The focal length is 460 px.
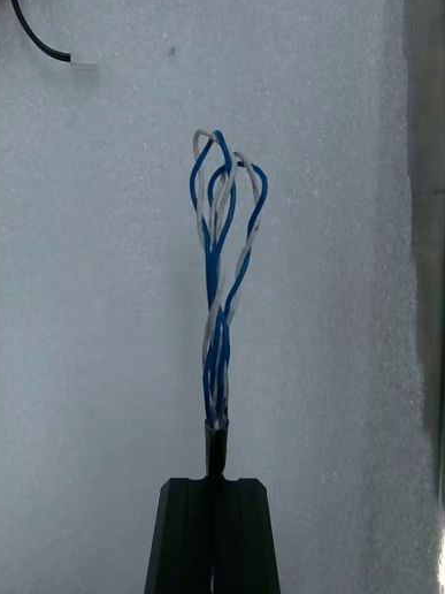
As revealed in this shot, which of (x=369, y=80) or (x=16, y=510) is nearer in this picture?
(x=369, y=80)

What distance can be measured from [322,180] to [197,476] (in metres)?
0.107

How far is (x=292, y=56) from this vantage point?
0.140 m

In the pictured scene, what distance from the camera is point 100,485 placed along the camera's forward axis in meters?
0.159

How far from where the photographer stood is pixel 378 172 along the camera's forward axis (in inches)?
5.67

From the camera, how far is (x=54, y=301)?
0.152 meters

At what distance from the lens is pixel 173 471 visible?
0.158 m

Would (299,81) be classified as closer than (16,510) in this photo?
Yes

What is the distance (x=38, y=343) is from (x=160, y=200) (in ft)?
0.209

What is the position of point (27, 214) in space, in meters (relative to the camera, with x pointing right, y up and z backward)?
(-0.065, 0.027, -0.148)

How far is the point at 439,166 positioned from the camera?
0.466ft

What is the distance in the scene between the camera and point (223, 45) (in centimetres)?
14.0

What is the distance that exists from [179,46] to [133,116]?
27 millimetres

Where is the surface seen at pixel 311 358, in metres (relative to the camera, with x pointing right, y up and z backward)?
(0.029, -0.020, -0.153)

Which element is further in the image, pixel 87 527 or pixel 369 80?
pixel 87 527

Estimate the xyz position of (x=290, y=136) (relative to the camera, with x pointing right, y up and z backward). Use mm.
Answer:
(22, 52, -143)

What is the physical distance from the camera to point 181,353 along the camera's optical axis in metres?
0.153

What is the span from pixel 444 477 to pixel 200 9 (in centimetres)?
17.3

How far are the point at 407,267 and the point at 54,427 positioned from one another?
5.13 inches

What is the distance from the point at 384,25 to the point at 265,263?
8.4 cm

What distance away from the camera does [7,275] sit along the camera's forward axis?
0.496ft
